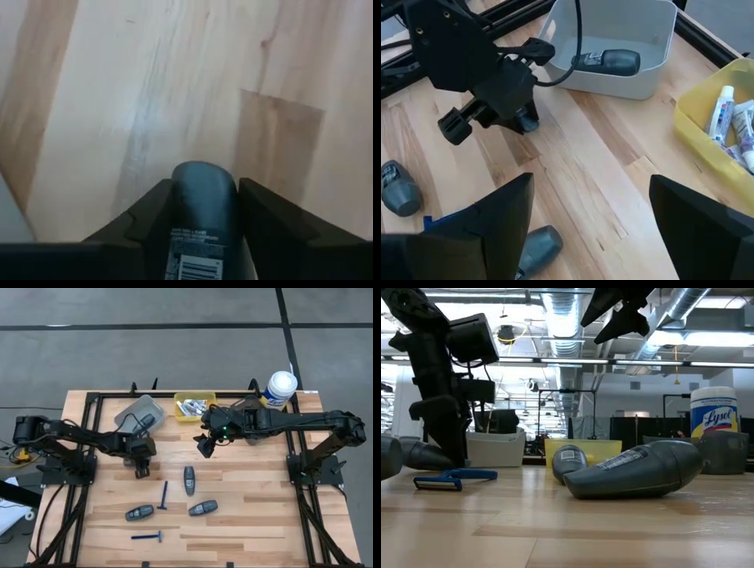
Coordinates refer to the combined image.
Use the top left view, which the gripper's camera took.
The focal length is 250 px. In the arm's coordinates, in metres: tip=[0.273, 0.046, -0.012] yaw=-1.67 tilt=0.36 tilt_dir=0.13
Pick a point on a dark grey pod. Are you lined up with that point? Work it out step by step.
Dark grey pod: at (202, 206)
Spot straight below the gripper: (208, 186)
Gap right in the image ≈ -0.002 m
Gap up in the image ≈ -0.004 m
Image right, in the arm's axes = (cos(yaw), sin(yaw)) = (cos(-1.67), sin(-1.67)) = (-0.099, -0.995)
Image up, in the arm's axes = (-sin(yaw), cos(yaw)) = (0.995, -0.099)
Move = gap right × image right + gap up × image up = -0.002 × (-0.099, -0.995) + (-0.004) × (0.995, -0.099) = (-0.004, 0.002) m
Target = tip + move = (0.273, 0.046) + (-0.004, 0.002) = (0.269, 0.048) m
Length of the move = √((-0.004)² + 0.002²) = 0.004 m
Lined up (within 0.02 m)? 0.004 < 0.02, so yes
